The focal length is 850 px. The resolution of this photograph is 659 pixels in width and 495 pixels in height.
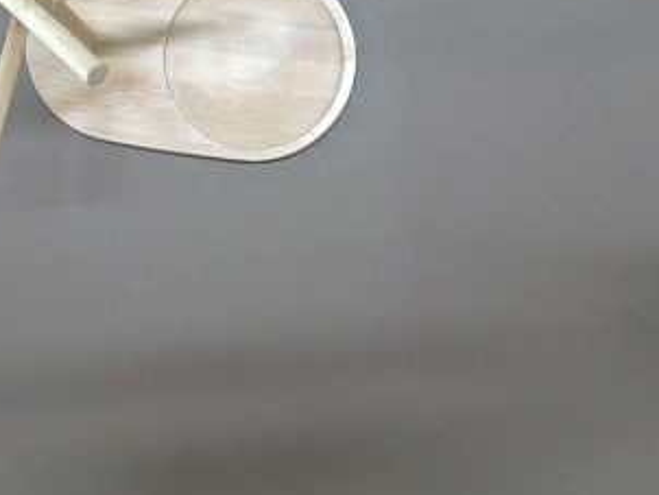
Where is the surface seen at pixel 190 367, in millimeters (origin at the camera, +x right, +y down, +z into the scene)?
(-95, 82, 578)

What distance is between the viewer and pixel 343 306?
58.4cm

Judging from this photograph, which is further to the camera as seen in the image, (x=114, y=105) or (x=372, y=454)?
(x=372, y=454)

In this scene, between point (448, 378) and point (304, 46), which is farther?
point (448, 378)

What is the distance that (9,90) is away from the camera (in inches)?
16.13

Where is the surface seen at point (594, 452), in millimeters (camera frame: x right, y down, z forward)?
(186, 144, 609)

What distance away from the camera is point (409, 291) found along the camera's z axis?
587 mm

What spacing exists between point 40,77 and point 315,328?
0.25 metres

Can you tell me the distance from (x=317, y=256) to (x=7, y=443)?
0.813ft

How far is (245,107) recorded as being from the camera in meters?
0.56

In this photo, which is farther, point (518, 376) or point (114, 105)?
point (518, 376)

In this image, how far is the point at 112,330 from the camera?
1.874 ft

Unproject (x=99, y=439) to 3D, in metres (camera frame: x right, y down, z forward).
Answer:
(-0.158, 0.132, 0.576)

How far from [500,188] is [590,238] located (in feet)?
0.24

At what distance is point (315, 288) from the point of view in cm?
58.1

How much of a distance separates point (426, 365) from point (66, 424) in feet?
0.82

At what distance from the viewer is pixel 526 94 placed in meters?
0.58

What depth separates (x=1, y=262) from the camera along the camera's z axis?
561 mm

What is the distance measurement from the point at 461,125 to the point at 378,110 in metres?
0.06

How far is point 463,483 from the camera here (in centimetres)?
60.2

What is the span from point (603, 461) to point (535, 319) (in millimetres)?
113
